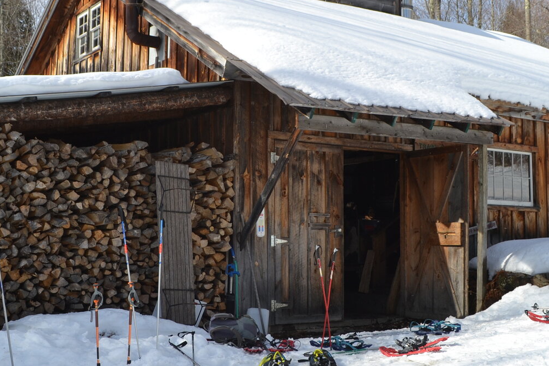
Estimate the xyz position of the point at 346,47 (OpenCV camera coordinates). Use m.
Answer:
(0.95, -1.82, 9.69)

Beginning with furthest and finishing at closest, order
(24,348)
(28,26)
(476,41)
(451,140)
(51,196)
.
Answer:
1. (28,26)
2. (476,41)
3. (451,140)
4. (51,196)
5. (24,348)

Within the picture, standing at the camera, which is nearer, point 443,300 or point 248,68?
point 248,68

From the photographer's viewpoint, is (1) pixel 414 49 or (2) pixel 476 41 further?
(2) pixel 476 41

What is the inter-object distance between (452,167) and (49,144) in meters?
5.48

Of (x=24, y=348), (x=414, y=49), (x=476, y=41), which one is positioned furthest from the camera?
(x=476, y=41)

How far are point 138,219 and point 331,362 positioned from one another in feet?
9.69

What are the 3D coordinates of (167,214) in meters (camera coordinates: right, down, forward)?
(-1.23, 0.36, 8.23)

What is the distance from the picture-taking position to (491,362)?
655 cm

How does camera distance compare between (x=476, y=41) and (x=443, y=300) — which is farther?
(x=476, y=41)

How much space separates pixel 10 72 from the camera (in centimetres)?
2345

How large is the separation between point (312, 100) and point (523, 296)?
16.0 ft

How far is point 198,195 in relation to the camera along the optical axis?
870cm

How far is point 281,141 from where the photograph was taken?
9254 mm

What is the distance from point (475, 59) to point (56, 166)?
741 cm

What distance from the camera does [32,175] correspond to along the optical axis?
7589mm

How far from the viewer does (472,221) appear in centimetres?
1032

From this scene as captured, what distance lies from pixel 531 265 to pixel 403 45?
12.4ft

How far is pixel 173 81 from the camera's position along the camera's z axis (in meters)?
8.34

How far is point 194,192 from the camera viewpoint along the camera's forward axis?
28.5ft

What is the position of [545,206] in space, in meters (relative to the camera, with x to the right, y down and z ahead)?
(4.48, 0.38, 12.29)

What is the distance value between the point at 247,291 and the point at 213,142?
1.95 metres

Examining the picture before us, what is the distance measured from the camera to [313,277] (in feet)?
32.1
